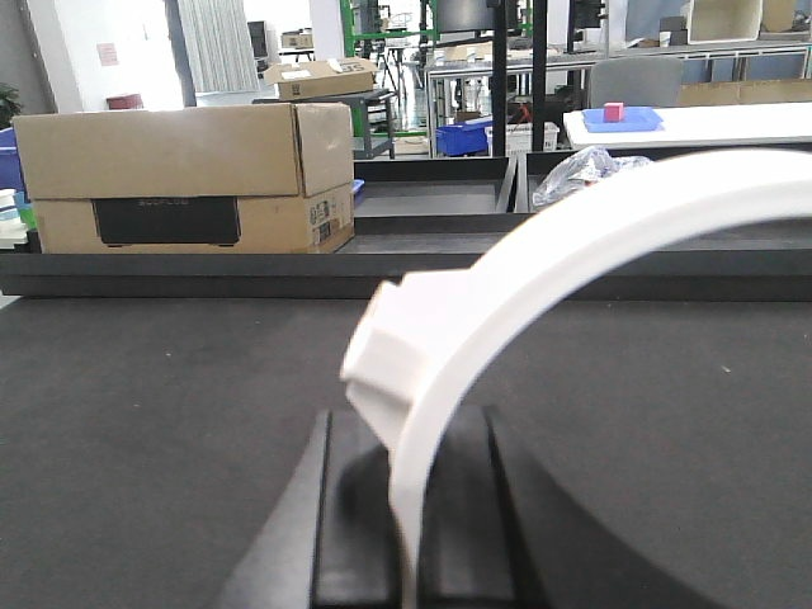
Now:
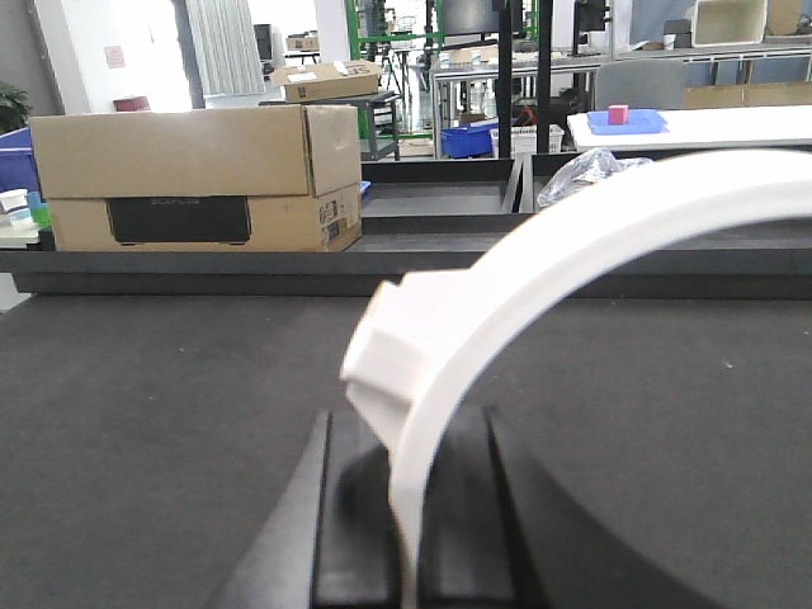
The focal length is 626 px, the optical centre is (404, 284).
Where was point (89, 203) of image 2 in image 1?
[75, 204]
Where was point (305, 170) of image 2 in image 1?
[295, 170]
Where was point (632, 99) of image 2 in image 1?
[628, 97]
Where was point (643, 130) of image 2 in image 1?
[639, 127]
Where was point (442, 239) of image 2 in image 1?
[435, 239]
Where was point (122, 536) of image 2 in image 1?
[104, 550]
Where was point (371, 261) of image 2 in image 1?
[363, 263]
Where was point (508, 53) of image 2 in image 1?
[502, 51]
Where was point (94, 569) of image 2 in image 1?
[74, 584]
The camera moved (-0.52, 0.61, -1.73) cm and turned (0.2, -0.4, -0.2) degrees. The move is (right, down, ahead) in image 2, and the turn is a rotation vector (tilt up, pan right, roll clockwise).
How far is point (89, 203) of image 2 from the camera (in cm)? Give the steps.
In image 1: (75, 204)
Lens distortion: small
Without the rotation = (75, 204) rotated by (-0.2, 0.4, 0.2) degrees = (81, 205)
Parallax in x = 81 - 89 = -8 px, too small to triangulate
Depth by eye ≈ 102.1 cm
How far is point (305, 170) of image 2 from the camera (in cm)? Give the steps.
In image 1: (295, 170)
Lens distortion: small
Without the rotation = (295, 170) rotated by (-0.2, 0.4, 0.2) degrees = (300, 172)
Parallax in x = 300 - 305 = -5 px, too small to triangulate
Depth by eye ≈ 93.2 cm
